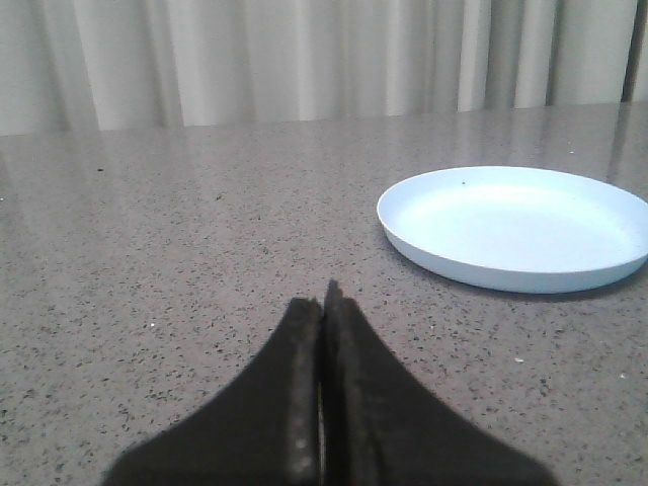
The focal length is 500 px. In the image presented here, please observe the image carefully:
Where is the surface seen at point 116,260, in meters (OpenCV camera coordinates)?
(-0.146, 0.028, 0.352)

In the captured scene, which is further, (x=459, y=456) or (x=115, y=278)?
(x=115, y=278)

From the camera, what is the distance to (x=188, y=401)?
222 mm

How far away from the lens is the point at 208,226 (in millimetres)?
397

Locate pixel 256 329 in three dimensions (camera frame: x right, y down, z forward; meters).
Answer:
(-0.037, 0.059, 0.268)

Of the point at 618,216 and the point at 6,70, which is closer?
the point at 618,216

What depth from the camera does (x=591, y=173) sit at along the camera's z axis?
0.470 m

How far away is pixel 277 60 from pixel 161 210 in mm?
379

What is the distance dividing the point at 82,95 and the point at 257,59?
0.895 ft

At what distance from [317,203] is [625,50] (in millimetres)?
574

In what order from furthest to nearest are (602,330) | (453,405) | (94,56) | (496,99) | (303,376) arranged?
(496,99) > (94,56) > (602,330) > (453,405) > (303,376)

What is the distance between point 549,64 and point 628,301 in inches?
22.59

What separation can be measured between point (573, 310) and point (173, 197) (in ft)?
1.125

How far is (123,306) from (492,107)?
647 millimetres

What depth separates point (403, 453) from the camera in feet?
0.203

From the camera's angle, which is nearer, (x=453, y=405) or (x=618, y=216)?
(x=453, y=405)

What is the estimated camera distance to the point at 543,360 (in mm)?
235

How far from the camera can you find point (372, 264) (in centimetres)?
32.7

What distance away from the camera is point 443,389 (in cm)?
22.1

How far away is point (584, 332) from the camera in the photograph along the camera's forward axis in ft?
0.831

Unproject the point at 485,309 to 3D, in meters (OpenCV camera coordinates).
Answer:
(0.089, 0.049, 0.275)

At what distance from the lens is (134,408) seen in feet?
0.723

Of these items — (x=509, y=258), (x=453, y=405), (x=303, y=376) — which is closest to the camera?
(x=303, y=376)
